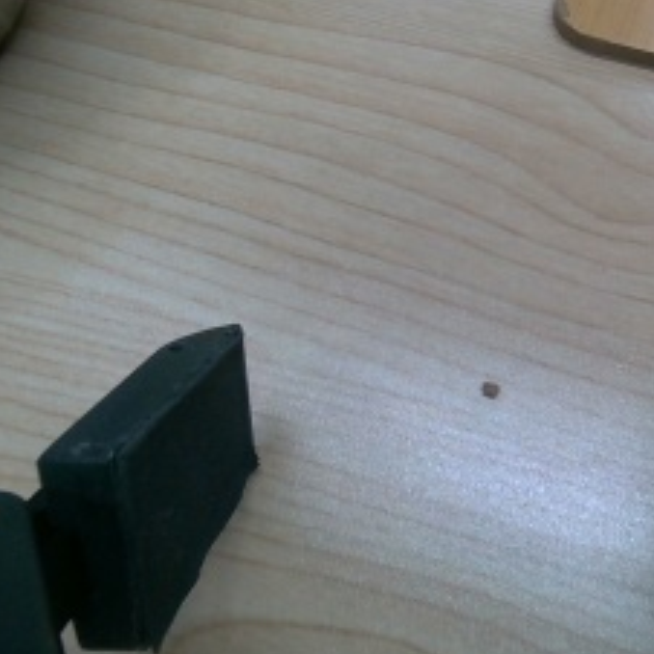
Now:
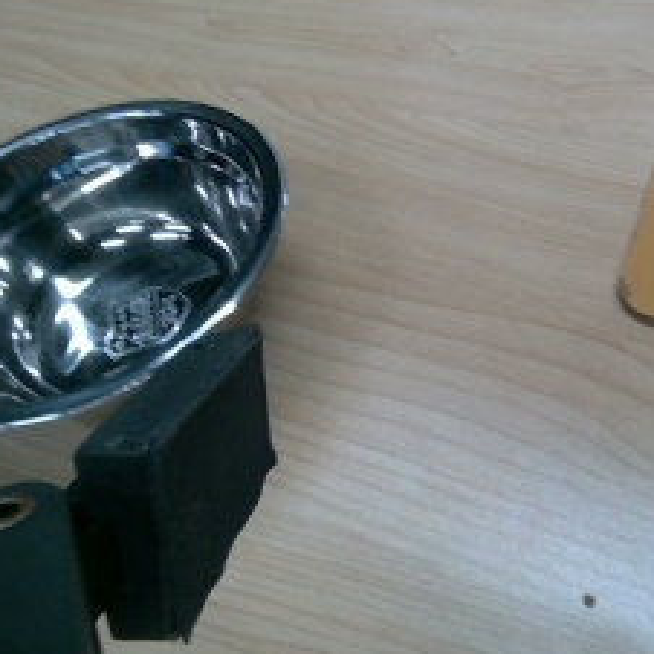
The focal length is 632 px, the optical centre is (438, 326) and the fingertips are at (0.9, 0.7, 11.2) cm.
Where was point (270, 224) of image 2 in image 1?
out of view
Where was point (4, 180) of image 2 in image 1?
out of view
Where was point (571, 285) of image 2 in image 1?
[488, 6]
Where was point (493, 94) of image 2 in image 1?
out of view
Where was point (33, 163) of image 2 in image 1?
out of view
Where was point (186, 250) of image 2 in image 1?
out of view
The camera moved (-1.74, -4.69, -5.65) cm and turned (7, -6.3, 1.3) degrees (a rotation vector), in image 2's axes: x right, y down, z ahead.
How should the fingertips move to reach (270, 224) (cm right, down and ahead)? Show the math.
Same point in image 1: out of view, so can't triangulate
Depth ≈ 18.7 cm
Right of the camera = (x - centre x) * depth / focal length = (270 - 438) * 18.7 / 632 = -5.0 cm
Down from the camera = (y - centre y) * depth / focal length = (224 - 326) * 18.7 / 632 = -3.0 cm
Offset = (right, down, depth) - fingertips = (-5.0, -3.0, 18.7) - (0.9, 0.7, 11.2) = (-5.9, -3.7, 7.5) cm
Between the fingers? no
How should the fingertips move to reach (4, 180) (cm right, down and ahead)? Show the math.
Same point in image 1: out of view, so can't triangulate
Depth ≈ 22.6 cm
Right of the camera ≈ -15.7 cm
Down from the camera ≈ -5.3 cm
Offset = (right, down, depth) - fingertips = (-15.7, -5.3, 22.6) - (0.9, 0.7, 11.2) = (-16.6, -6.0, 11.4) cm
Between the fingers? no
